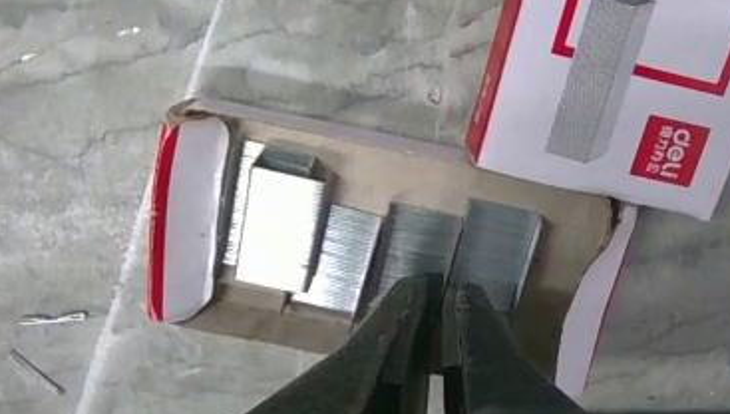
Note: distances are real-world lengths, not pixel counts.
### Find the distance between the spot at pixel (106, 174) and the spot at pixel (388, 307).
56 mm

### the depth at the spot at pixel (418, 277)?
147 mm

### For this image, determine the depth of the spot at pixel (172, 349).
164 mm

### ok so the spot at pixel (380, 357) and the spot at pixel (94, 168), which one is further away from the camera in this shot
the spot at pixel (94, 168)

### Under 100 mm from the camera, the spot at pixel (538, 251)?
no

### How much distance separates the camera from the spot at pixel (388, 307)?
129 mm

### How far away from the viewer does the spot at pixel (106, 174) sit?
152 mm

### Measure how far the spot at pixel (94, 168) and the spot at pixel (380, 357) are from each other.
70 mm

